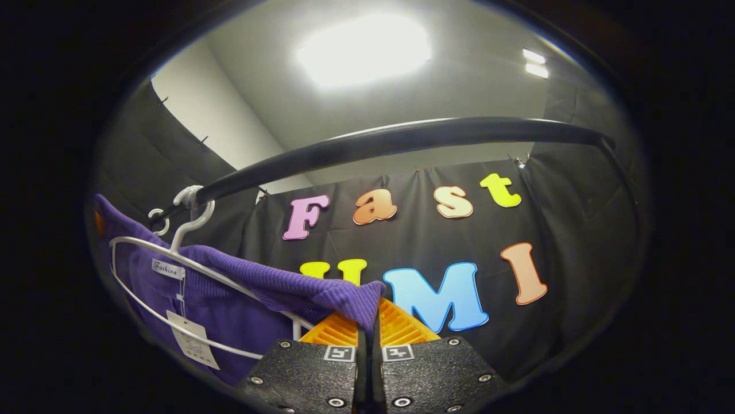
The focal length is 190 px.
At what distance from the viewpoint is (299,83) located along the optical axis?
1.531 metres

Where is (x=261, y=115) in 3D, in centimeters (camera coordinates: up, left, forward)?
(154.1, 153.0, 196.8)

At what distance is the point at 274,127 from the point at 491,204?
2763 millimetres

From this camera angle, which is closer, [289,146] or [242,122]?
[242,122]

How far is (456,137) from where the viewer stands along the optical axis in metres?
0.084

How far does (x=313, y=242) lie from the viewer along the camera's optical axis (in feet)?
2.850

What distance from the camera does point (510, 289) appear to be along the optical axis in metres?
0.426

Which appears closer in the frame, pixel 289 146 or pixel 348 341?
pixel 348 341

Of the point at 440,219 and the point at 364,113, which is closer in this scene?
the point at 440,219

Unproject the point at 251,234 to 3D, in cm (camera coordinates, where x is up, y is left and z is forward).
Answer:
(-17.0, 76.6, 102.7)

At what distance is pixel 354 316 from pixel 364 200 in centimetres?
89.9

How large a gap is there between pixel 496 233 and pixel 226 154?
2.534m

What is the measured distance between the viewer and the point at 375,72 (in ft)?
4.483

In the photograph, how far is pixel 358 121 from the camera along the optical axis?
1984 millimetres

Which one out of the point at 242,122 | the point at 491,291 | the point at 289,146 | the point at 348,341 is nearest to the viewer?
the point at 348,341

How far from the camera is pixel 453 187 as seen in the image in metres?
0.864

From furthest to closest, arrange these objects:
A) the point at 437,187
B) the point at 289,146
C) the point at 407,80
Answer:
the point at 289,146 > the point at 407,80 > the point at 437,187

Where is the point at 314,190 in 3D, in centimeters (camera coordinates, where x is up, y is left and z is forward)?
(16.1, 36.4, 118.8)

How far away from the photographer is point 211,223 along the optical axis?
0.874m

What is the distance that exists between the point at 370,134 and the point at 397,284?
590 mm

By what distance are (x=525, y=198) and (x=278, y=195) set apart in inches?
61.48

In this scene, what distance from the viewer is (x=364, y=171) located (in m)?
2.542

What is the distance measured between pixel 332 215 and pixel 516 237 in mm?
887
